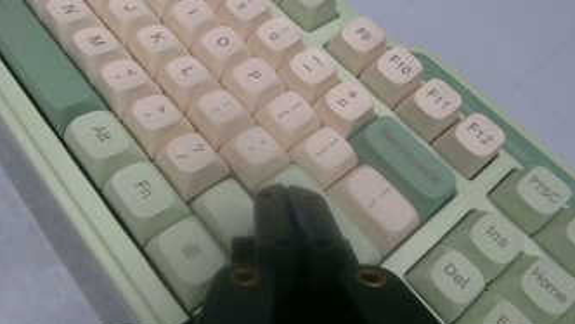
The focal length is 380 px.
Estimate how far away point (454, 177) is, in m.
0.12
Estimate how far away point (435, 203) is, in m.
0.12
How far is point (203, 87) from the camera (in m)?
0.13
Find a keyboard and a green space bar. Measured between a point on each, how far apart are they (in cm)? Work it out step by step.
Keyboard: pixel (174, 104), depth: about 13.1 cm
Green space bar: pixel (64, 97), depth: about 12.0 cm
Offset across the image: about 3.3 cm
Depth offset = 13.1 - 12.0 = 1.1 cm
Straight-line distance = sqrt(offset across the image^2 + depth offset^2) = sqrt(3.3^2 + 1.1^2) = 3.5 cm
